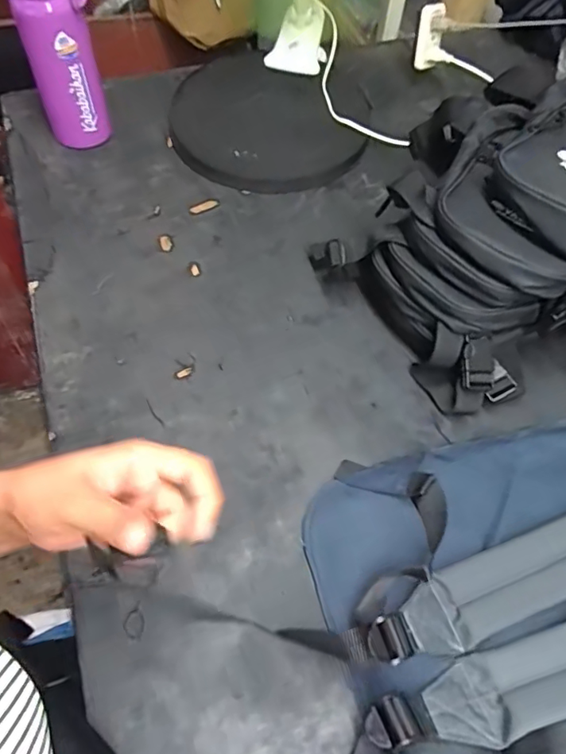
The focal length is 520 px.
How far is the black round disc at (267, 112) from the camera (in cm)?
72.8
